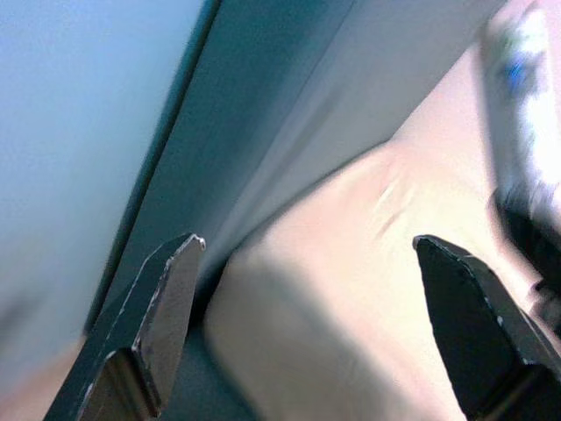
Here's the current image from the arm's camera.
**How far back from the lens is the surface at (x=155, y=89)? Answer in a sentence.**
The estimated depth of the surface at (x=155, y=89) from the camera is 0.274 meters.

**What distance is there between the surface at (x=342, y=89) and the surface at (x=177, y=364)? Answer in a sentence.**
The straight-line distance between the surface at (x=342, y=89) and the surface at (x=177, y=364) is 0.288 meters.

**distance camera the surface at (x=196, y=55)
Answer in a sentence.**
The surface at (x=196, y=55) appears at a camera distance of 0.284 meters.

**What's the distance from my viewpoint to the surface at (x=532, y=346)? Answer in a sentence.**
In this image, the depth of the surface at (x=532, y=346) is roughly 0.067 meters.

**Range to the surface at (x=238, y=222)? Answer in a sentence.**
Seen from the camera, the surface at (x=238, y=222) lies at a depth of 0.372 meters.

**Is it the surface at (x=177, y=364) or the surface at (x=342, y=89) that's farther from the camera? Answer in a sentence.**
From the camera's viewpoint, the farther of the surface at (x=177, y=364) and the surface at (x=342, y=89) is the surface at (x=342, y=89).

